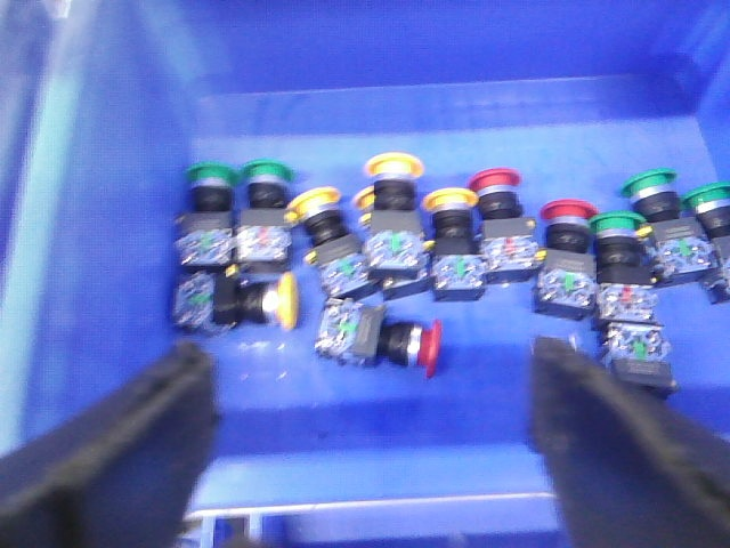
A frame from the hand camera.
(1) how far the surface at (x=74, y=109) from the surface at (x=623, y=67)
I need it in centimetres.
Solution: 40.1
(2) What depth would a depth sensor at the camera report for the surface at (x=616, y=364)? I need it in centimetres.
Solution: 33.7
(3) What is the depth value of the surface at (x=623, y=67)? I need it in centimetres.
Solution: 45.4
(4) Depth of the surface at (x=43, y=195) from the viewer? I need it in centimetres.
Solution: 24.1
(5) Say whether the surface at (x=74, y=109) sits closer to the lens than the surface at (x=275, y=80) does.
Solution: yes
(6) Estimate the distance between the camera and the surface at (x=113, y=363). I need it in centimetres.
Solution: 28.1
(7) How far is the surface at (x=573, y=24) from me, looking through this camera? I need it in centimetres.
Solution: 40.9
